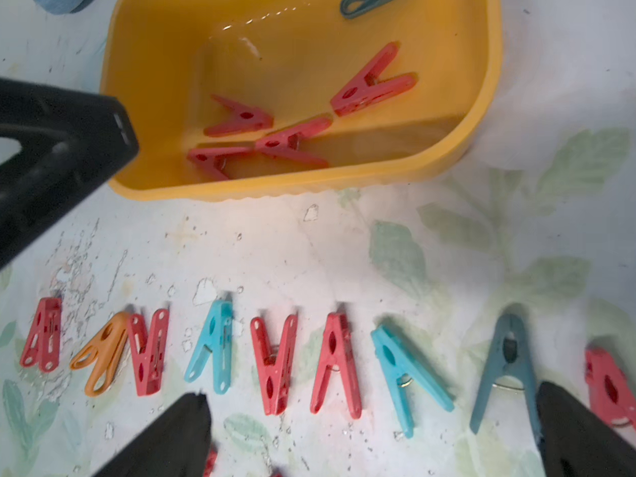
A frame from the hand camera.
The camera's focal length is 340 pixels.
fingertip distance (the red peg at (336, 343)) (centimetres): 12.3
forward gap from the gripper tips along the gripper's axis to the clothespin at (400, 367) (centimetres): 7.3
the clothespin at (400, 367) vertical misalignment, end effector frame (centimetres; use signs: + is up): -7.3
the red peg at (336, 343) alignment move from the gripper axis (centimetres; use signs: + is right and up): -1.8, -7.8
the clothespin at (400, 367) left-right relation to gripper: right
